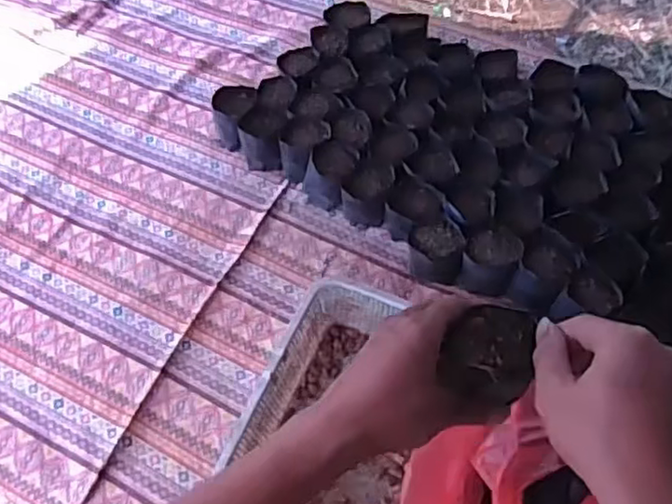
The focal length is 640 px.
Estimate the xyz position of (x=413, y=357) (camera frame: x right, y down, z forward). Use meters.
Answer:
(0.049, 0.067, 0.414)

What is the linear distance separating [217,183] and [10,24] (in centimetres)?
52.4

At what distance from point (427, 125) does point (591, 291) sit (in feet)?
0.974

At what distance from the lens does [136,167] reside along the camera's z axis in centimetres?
91.6

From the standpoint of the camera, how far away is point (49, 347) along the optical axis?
0.777 meters

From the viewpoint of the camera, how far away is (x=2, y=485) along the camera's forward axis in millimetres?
706

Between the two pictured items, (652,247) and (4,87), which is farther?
(4,87)

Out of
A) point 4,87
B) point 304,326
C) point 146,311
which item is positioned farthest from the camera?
point 4,87

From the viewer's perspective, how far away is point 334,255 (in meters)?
0.837

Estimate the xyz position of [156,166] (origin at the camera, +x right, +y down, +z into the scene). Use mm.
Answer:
(-261, -124, 914)

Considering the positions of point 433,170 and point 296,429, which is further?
point 433,170

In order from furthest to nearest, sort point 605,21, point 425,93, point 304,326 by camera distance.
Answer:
1. point 605,21
2. point 425,93
3. point 304,326

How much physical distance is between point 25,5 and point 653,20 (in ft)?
7.438

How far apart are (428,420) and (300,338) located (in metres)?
0.318

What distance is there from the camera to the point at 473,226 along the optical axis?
0.777 meters

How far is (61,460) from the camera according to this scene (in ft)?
2.300

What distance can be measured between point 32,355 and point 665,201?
0.794 m

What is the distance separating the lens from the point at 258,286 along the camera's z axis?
0.812m

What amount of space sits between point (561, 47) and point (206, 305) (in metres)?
2.084

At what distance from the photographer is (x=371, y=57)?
932 mm

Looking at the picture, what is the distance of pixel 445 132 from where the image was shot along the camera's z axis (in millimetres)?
846

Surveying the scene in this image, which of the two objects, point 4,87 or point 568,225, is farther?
point 4,87

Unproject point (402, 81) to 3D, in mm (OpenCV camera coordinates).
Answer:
(92, -240, 900)
